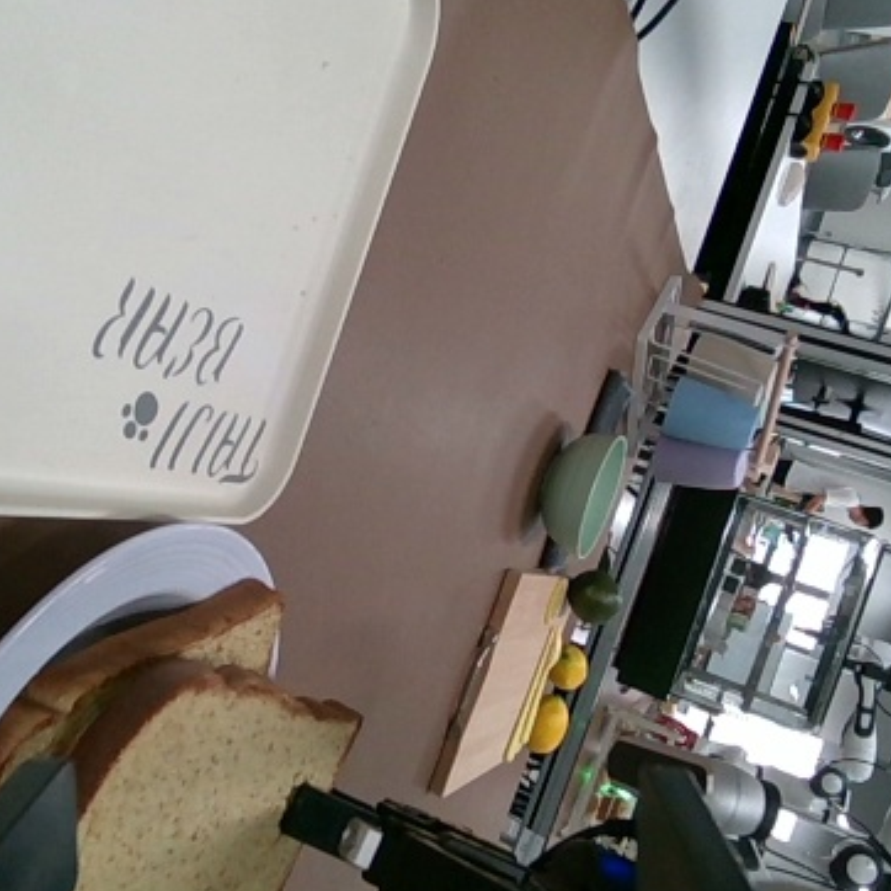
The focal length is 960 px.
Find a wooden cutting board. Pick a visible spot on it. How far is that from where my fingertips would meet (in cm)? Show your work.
Where the fingertips would meet: pixel (359, 819), depth ≈ 16.4 cm
Wooden cutting board: pixel (527, 614), depth ≈ 102.4 cm
Ahead = object depth - fingertip depth = 102.4 - 16.4 = 86.0 cm
Right of the fingertips ≈ 12.7 cm
Down from the fingertips ≈ 10.4 cm
Total distance = sqrt(ahead^2 + right^2 + down^2) = sqrt(86.0^2 + 12.7^2 + 10.4^2) = 87.6 cm
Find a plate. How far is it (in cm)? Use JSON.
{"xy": [168, 569], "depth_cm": 35.5}
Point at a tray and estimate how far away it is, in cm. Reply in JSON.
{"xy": [8, 151], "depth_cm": 26.8}
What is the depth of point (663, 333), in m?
1.193
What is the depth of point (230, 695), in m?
0.362
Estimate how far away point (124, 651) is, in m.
0.348
